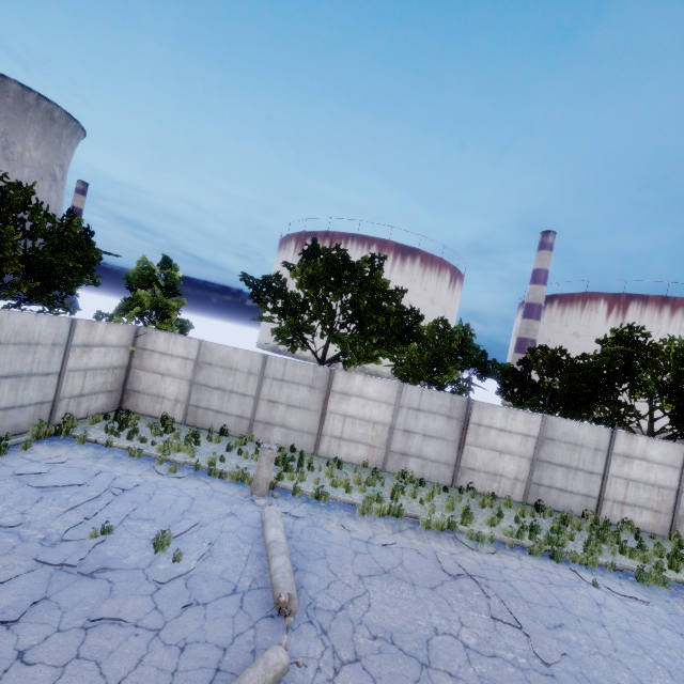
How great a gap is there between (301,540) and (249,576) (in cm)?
177

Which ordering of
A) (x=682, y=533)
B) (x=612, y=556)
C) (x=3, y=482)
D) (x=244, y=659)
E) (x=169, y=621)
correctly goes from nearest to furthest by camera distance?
(x=244, y=659) → (x=169, y=621) → (x=3, y=482) → (x=612, y=556) → (x=682, y=533)

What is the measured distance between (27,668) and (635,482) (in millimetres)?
18363

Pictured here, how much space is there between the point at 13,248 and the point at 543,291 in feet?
268

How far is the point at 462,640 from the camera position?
609cm

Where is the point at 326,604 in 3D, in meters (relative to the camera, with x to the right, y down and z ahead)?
(-0.28, 4.80, 6.26)

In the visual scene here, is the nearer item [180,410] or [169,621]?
[169,621]

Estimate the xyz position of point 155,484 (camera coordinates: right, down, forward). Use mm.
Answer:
(-5019, 3839, 9203)

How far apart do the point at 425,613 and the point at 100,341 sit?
13493 millimetres

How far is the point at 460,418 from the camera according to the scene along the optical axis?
14109 mm

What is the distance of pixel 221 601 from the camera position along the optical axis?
5.83 metres

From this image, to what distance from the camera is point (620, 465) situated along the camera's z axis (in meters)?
13.8

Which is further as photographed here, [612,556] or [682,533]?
[682,533]

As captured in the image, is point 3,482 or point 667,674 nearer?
point 667,674

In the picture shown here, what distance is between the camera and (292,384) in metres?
14.4

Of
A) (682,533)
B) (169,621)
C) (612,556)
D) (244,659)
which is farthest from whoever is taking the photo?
(682,533)

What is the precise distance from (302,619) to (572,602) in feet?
21.4

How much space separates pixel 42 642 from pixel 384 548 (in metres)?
6.49

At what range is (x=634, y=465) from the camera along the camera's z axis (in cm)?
1373

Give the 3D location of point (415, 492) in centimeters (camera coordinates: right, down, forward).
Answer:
(257, 527, 1201)

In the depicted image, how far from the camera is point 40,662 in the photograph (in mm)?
4285

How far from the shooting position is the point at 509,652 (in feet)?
19.9

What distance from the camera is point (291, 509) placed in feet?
31.0
